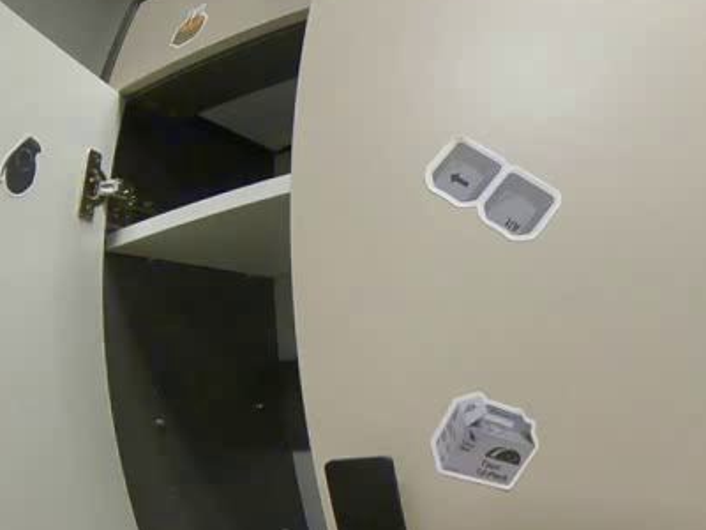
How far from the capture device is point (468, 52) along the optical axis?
319 mm

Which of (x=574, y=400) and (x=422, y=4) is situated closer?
(x=574, y=400)

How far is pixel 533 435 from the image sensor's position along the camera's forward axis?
0.260m

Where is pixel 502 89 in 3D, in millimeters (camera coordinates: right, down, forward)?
(75, -115, 304)

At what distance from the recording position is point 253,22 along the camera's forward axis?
0.412 meters

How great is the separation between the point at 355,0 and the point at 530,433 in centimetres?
34.1

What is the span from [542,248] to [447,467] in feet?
0.455

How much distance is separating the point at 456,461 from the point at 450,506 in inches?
1.12

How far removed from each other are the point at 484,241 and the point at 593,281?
0.062 metres

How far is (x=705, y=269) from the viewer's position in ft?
0.774

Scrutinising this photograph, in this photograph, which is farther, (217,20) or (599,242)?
(217,20)

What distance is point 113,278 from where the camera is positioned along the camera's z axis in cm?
45.8

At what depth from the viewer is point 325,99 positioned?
35.7 centimetres

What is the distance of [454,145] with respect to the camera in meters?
0.309

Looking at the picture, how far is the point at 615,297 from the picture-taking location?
0.832 ft

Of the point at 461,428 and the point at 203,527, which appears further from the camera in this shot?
the point at 203,527

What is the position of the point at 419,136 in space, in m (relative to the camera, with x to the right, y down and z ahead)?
(0.033, -0.083, 0.320)

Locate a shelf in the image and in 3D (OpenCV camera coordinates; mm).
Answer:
(214,232), at (-115, -33, 459)
